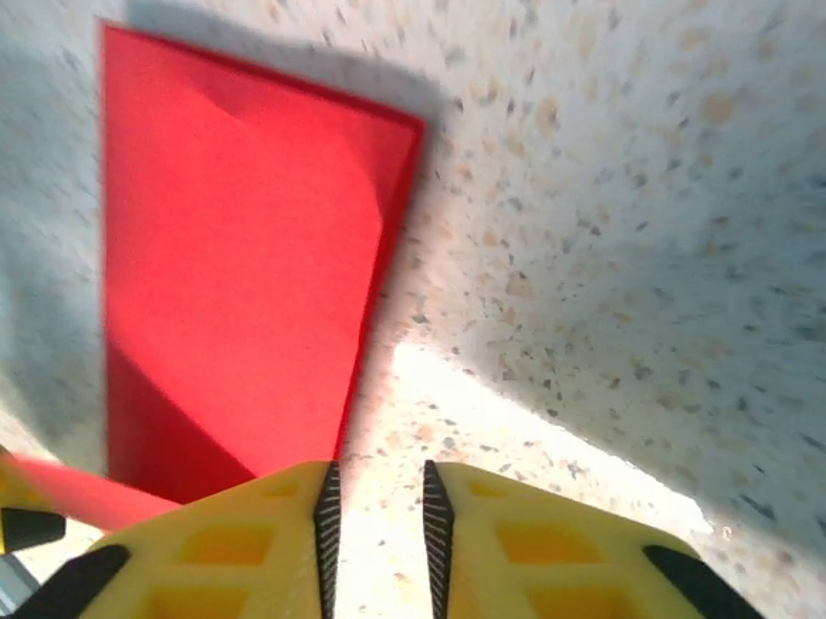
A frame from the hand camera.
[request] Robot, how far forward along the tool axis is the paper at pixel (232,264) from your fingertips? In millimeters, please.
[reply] 58 mm
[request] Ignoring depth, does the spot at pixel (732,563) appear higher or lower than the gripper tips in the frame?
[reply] lower
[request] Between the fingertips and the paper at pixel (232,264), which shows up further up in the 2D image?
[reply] the paper at pixel (232,264)
